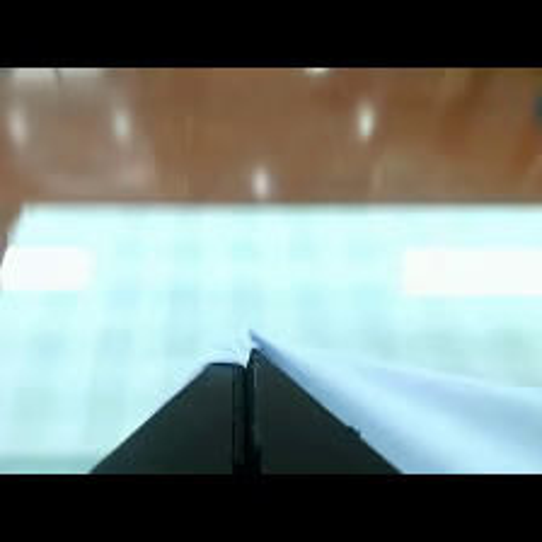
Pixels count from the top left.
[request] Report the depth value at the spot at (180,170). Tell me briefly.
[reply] About 0.809 m.
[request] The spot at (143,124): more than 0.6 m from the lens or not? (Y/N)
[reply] Y
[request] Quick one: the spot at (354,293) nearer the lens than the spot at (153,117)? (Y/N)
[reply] Y
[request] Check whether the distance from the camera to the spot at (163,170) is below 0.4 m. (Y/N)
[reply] N
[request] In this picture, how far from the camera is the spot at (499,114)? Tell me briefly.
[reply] About 0.901 m from the camera.
